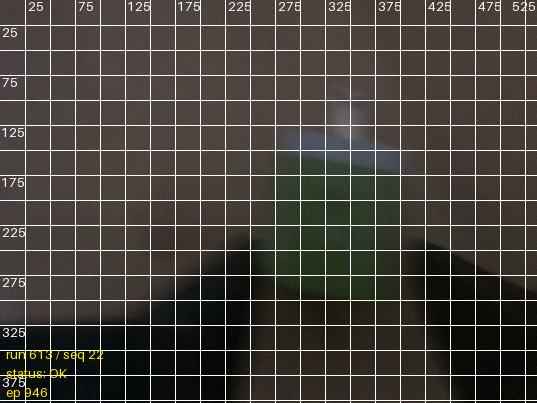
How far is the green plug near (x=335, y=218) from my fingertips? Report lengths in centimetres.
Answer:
3.3 cm, roughly.
